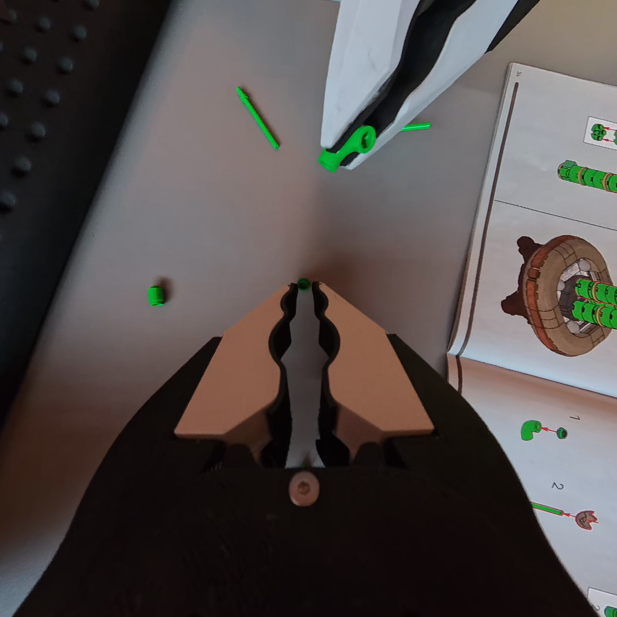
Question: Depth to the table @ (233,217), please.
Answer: The camera is 16.3 centimetres from the table @ (233,217).

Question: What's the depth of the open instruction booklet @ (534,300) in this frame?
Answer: The camera is 15.3 centimetres from the open instruction booklet @ (534,300).

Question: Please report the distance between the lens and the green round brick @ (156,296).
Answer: The green round brick @ (156,296) sits about 15.1 centimetres away.

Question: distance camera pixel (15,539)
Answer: 14.4 centimetres or so.

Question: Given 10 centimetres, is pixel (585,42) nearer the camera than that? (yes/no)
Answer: No

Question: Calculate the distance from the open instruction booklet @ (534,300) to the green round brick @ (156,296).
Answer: It's about 22.2 centimetres.

